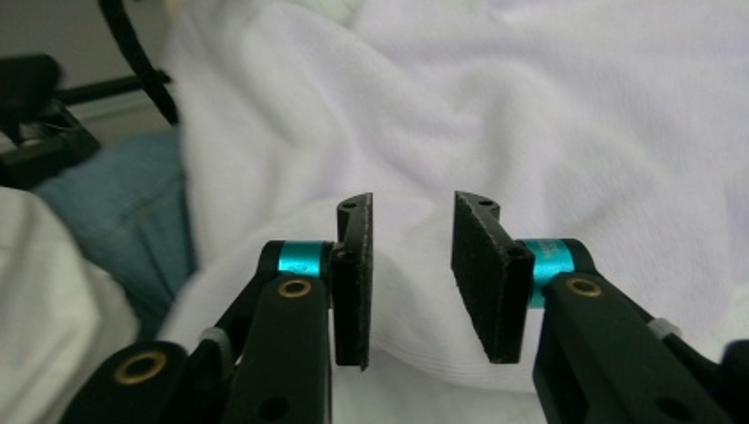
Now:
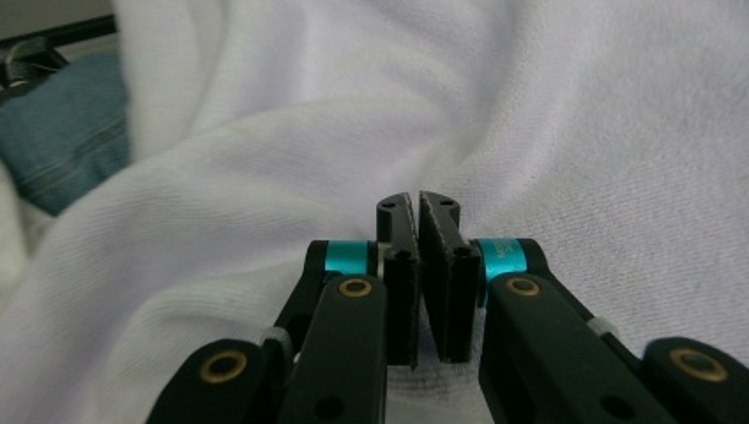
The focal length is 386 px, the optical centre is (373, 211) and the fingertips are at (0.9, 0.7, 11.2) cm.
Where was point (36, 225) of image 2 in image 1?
[96, 279]
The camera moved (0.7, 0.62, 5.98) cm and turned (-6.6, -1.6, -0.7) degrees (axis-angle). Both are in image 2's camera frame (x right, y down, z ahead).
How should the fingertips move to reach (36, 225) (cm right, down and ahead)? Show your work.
Same point in image 1: (96, 279)
Lens distortion: small
With the camera's turn undone = (96, 279) rotated by (6.6, 1.6, 0.7) degrees = (115, 230)
Shift in x = 115 - 36 = 79 px
Pixels from centre = 115 - 373 = -258 px
Depth = (focal length · move right - pixels from centre · move ahead) / shift = (386 · 0.7 - (-258) · 5.98) / 79 = (270.2 - (-1542.84)) / 79 = 1813.04 / 79 = 22.9 cm
Right of the camera ≈ -20.3 cm
Down from the camera ≈ 0.8 cm
Offset = (right, down, depth) - fingertips = (-20.3, 0.8, 22.9) - (0.9, 0.7, 11.2) = (-21.2, 0.1, 11.7) cm
Is that point where the fingertips would close? no
